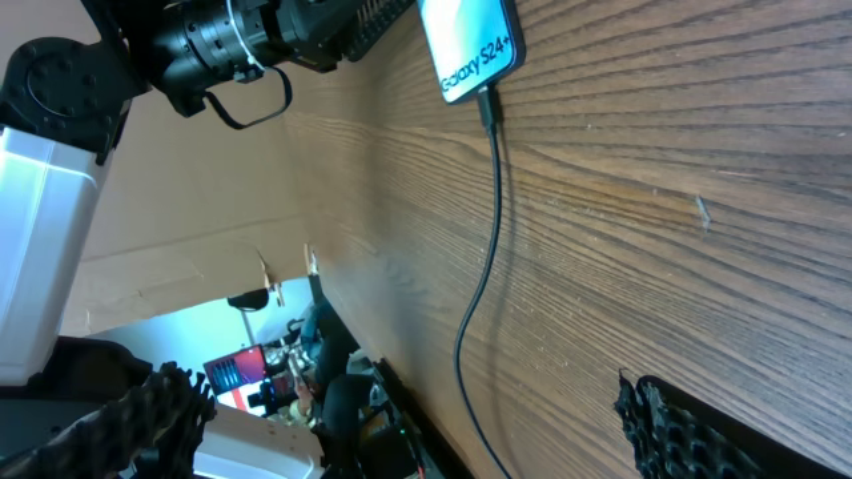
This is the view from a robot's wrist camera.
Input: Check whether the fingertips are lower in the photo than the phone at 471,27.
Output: yes
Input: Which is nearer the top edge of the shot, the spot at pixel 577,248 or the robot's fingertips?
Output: the spot at pixel 577,248
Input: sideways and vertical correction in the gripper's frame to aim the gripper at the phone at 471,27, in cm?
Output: right: 2.7 cm; up: 7.8 cm
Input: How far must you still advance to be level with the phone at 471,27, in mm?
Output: approx. 205 mm
